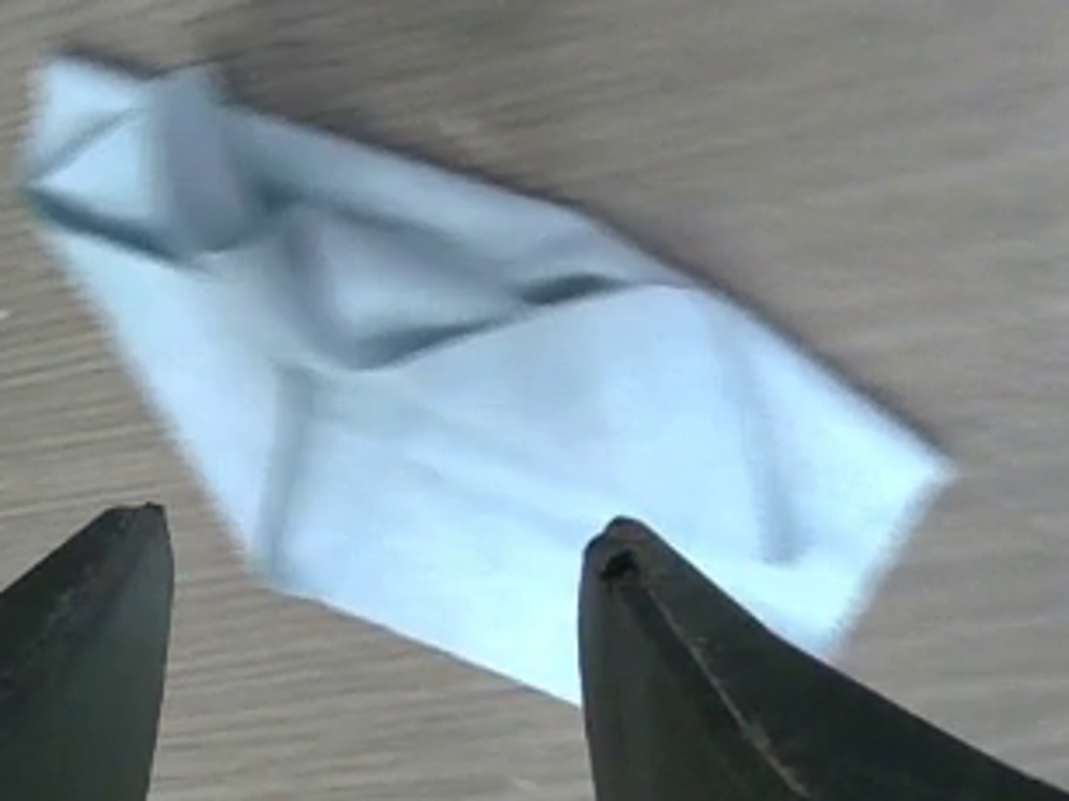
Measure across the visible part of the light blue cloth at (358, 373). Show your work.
True size ≈ 12.5 cm
Endpoints: (56, 255), (880, 577)
Apparent size = √((880 − 56)² + (577 − 255)²) = 885 px
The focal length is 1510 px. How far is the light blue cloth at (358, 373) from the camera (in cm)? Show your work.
Distance = focal length × true size / apparent size = 1510 × 12.5 / 885 = 21.3 cm
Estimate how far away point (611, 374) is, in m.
0.200
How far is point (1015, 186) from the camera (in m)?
0.193
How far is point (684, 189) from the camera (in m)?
0.200
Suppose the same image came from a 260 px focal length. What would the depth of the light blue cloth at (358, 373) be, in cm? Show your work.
Distance = focal length × true size / apparent size = 260 × 12.5 / 885 = 3.7 cm
